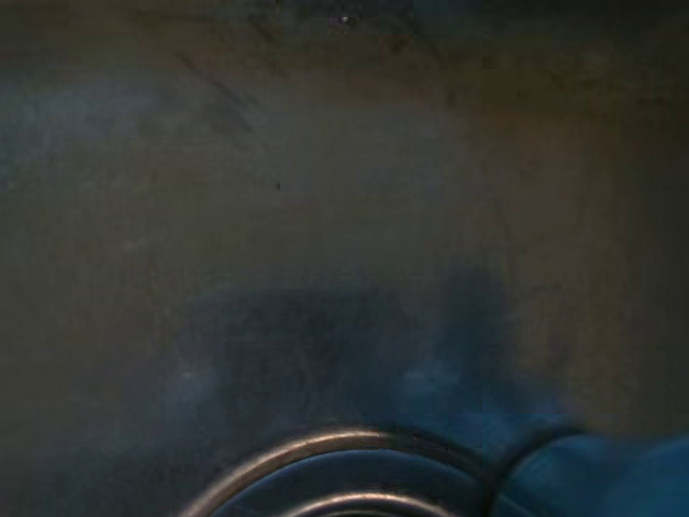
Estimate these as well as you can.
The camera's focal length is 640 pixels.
What's the camera's distance to pixel x=136, y=415?
a. 15cm b. 25cm

a. 15cm

What's the camera's distance to pixel x=479, y=115?
a. 17cm b. 2cm c. 4cm d. 8cm

a. 17cm

What's the camera's distance to pixel x=644, y=265?
a. 18cm b. 10cm

a. 18cm

What's the camera's distance to pixel x=24, y=317?
a. 21cm b. 15cm

b. 15cm

